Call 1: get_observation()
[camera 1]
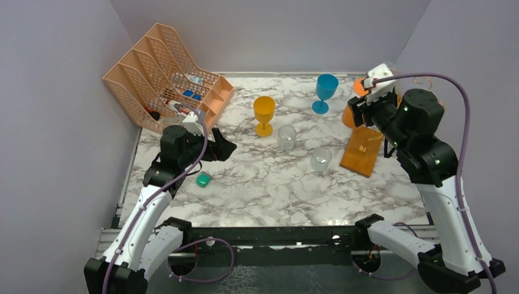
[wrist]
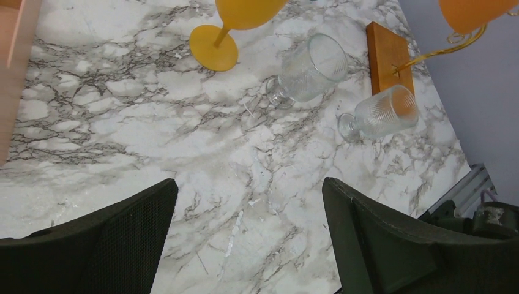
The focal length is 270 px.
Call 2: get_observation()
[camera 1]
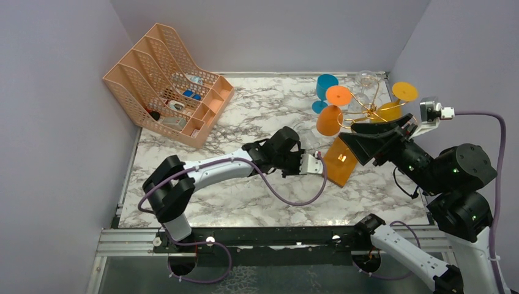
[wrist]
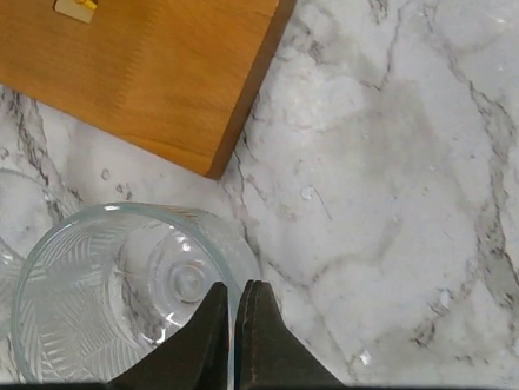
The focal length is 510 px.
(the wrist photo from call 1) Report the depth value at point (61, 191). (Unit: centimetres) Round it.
26 cm
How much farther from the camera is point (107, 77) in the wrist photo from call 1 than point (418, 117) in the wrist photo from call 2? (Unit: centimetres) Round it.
7 cm
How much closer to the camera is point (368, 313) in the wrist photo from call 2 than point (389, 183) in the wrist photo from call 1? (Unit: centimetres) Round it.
28 cm
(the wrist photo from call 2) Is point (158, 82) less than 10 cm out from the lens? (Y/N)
N
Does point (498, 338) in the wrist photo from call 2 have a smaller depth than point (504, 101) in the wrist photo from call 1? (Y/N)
Y
